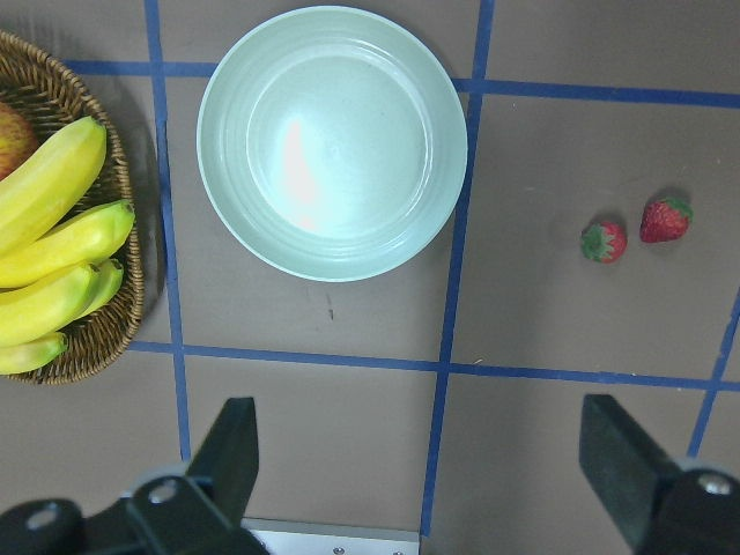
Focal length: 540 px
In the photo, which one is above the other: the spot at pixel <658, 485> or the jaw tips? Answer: the jaw tips
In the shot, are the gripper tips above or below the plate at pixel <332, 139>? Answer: below
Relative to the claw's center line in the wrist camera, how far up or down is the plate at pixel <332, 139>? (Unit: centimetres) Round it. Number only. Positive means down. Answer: -9
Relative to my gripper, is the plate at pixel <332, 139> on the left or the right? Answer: left
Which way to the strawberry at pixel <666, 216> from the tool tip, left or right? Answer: right
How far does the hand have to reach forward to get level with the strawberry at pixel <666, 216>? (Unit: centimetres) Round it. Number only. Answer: 25
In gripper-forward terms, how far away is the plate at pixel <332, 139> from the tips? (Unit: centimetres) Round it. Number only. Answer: 27
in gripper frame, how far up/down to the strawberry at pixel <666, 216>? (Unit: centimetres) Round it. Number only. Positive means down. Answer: -3
